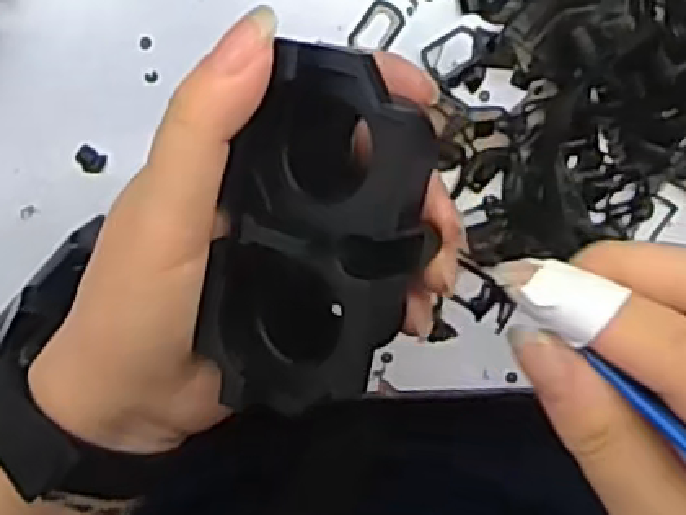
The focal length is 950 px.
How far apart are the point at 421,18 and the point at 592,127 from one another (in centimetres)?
8.3

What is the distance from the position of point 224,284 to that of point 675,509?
0.412 feet

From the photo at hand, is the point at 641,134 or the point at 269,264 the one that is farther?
the point at 641,134

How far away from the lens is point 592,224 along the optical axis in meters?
0.396

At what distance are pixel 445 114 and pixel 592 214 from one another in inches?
2.88

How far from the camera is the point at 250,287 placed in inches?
10.77

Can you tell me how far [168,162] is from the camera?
0.240 meters

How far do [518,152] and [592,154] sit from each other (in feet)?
0.099

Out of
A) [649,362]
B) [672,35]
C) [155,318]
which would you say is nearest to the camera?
[649,362]

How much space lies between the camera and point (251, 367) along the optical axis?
0.268 meters

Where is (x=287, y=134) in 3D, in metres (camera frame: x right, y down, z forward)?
(-0.015, -0.034, 0.260)

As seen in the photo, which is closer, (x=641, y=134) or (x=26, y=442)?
(x=26, y=442)

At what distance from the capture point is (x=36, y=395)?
0.916 ft

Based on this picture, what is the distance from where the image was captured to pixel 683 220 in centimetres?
39.8

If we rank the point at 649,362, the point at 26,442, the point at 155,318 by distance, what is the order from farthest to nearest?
the point at 26,442
the point at 155,318
the point at 649,362

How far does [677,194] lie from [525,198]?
0.208 feet

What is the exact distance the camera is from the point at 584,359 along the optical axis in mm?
219

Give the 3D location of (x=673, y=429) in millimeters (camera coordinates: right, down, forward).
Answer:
(72, 37, 212)

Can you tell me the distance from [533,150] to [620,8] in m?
0.065

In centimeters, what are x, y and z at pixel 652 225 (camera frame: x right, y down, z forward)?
(12.8, -1.3, 39.9)

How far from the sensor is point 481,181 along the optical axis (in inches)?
15.57

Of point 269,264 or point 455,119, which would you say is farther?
point 455,119

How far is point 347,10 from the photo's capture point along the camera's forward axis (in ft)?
1.281
